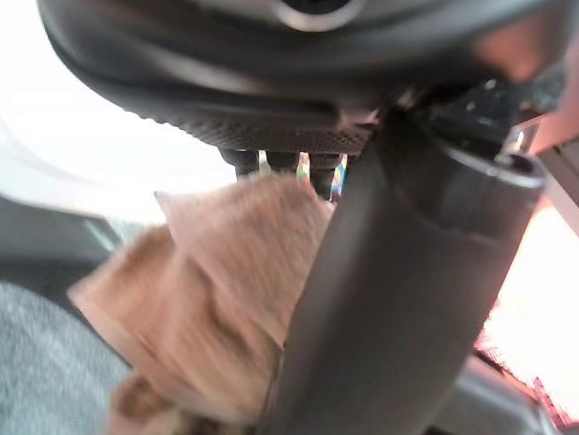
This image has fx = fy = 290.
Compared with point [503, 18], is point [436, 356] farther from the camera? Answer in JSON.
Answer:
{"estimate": true}
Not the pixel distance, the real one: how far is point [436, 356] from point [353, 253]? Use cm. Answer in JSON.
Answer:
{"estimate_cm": 3.1}
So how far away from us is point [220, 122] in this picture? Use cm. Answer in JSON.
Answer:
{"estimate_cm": 6.7}
